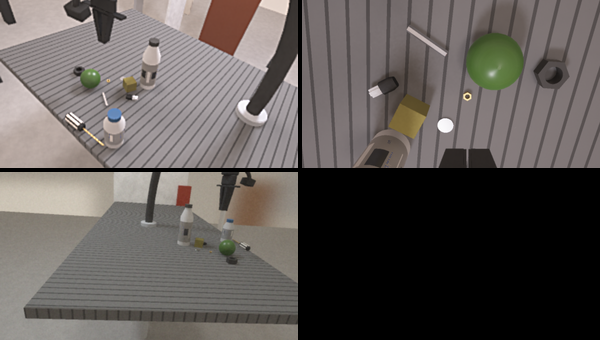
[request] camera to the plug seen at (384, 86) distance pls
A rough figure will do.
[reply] around 26 centimetres
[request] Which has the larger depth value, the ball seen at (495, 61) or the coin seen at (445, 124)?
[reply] the coin
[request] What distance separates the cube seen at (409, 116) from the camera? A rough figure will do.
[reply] around 24 centimetres
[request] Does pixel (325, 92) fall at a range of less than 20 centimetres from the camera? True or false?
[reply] false
